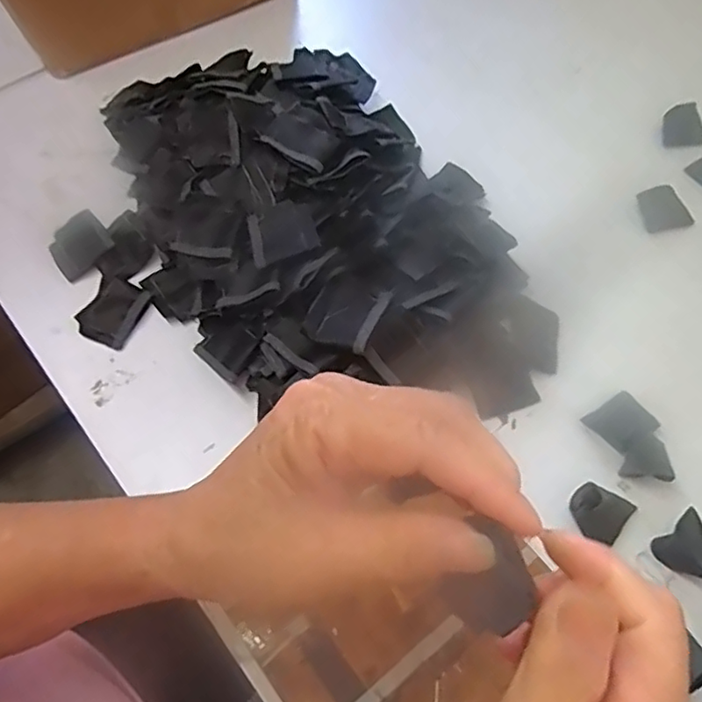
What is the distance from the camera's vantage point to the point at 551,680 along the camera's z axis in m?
0.168

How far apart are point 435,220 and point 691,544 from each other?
0.278 m

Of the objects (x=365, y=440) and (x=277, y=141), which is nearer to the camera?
(x=365, y=440)

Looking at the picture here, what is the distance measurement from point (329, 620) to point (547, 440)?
0.652 feet

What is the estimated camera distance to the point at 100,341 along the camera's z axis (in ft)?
1.557

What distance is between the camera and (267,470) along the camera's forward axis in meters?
0.180

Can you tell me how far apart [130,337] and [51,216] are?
0.149m

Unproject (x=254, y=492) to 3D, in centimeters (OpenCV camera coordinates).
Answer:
(-2.9, 4.2, 18.1)

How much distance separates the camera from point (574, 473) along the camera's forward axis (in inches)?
17.03

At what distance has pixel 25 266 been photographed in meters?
0.508

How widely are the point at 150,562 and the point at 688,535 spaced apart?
344mm

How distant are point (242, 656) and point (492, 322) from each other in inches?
11.06

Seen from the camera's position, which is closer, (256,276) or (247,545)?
(247,545)

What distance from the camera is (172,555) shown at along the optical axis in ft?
0.648

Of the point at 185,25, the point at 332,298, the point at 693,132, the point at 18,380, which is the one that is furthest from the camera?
the point at 18,380

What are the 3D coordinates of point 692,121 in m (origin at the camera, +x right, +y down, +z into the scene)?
(0.319, -0.214, 0.569)

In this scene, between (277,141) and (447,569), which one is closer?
(447,569)

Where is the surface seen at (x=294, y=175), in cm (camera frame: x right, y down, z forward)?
(-4.4, -13.6, 47.3)

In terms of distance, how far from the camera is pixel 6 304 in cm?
49.1

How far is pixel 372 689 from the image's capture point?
0.359m

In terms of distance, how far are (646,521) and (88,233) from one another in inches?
18.91

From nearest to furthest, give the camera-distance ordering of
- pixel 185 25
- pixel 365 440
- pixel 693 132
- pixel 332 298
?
pixel 365 440 < pixel 332 298 < pixel 693 132 < pixel 185 25

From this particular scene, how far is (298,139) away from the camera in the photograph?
1.558 feet
